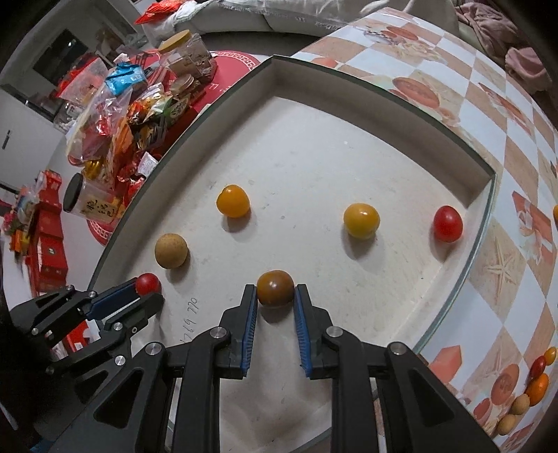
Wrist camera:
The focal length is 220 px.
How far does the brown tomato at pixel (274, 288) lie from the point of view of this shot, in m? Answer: 0.115 m
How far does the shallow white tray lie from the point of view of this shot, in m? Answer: 0.144 m
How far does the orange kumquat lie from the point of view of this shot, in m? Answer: 0.135 m
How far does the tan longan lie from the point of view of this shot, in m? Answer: 0.136 m
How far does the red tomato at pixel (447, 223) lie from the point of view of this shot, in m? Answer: 0.100 m
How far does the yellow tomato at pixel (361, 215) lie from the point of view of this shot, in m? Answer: 0.111 m
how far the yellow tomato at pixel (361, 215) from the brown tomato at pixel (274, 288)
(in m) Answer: 0.062 m
